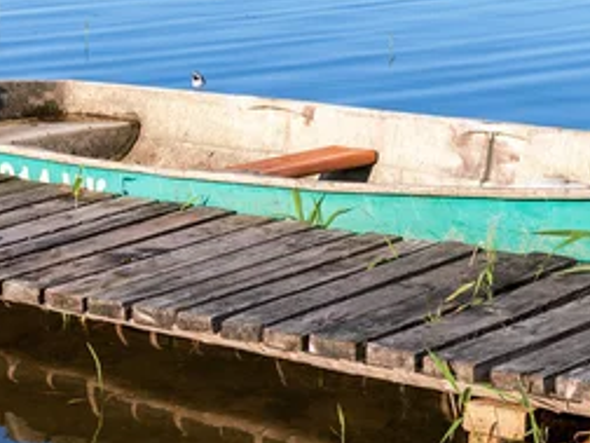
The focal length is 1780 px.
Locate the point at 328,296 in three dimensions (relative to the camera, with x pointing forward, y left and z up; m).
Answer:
(6.59, -0.13, -0.28)

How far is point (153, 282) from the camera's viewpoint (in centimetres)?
684

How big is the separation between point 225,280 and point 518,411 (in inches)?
58.1

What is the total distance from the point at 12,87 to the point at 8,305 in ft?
7.89

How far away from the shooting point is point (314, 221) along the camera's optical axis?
773cm

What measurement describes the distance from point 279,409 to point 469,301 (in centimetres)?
88

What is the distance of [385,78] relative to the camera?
12705 millimetres

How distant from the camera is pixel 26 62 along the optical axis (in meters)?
13.6

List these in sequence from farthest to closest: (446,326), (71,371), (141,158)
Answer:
(141,158) > (71,371) > (446,326)

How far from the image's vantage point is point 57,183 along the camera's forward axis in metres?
8.57

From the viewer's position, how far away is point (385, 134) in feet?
28.5

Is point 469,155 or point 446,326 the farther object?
point 469,155

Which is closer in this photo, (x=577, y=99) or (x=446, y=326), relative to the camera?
(x=446, y=326)

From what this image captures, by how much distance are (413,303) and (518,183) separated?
5.94 feet

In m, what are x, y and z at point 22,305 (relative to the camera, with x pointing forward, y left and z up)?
(8.08, 1.23, -0.38)

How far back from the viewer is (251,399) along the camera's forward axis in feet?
22.8

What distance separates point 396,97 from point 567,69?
58.1 inches

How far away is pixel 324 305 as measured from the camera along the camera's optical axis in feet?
21.3

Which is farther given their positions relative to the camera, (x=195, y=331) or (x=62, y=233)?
(x=62, y=233)

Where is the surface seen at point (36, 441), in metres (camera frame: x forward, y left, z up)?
(6.64, 0.96, -0.81)

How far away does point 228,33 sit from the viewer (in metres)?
14.4

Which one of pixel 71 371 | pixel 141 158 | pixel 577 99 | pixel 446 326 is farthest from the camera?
pixel 577 99

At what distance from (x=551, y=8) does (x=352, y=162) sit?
22.9ft
